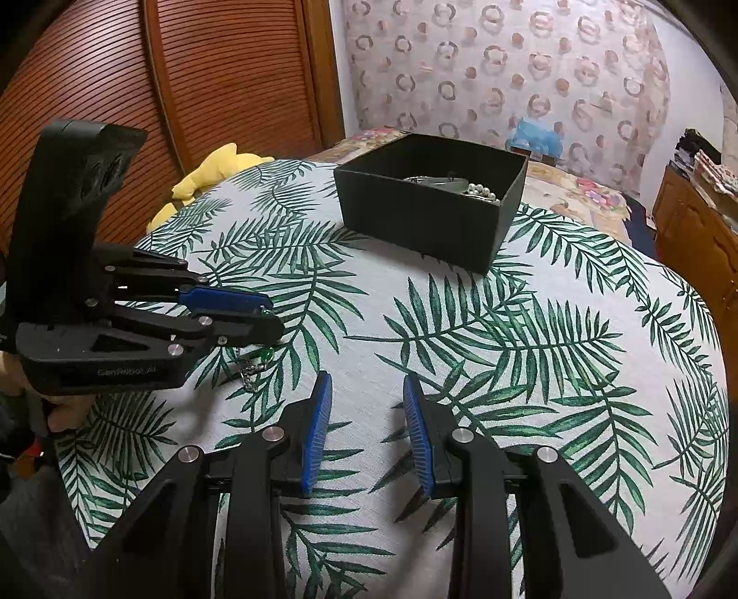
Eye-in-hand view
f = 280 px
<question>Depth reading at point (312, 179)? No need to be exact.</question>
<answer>33 centimetres.</answer>
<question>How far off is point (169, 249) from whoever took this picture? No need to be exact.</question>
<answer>27 centimetres.</answer>
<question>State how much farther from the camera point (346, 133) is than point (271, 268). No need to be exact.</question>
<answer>187 centimetres.</answer>
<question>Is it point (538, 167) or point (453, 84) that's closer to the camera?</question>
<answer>Point (538, 167).</answer>
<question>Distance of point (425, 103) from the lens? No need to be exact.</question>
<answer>160 centimetres.</answer>
